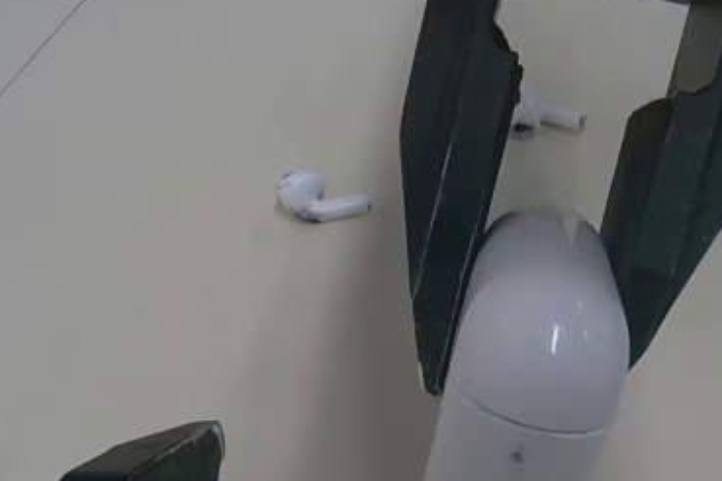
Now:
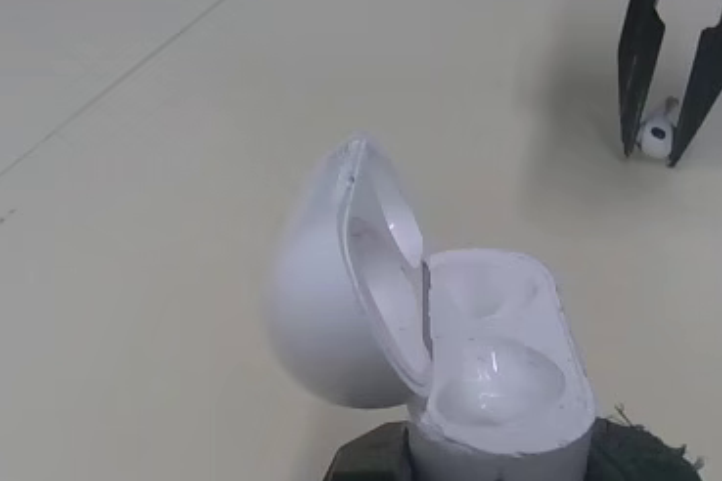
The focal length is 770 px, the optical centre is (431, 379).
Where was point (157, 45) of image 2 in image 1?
out of view
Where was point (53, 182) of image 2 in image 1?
out of view
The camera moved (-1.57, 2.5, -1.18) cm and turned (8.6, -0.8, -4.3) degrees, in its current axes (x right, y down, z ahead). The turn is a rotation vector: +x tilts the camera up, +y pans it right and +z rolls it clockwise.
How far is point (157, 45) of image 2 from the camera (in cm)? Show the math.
Match in image 1: out of view, so can't triangulate
Estimated depth ≈ 43.0 cm
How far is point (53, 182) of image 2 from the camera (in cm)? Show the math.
Match in image 1: out of view, so can't triangulate
Estimated depth ≈ 31.4 cm
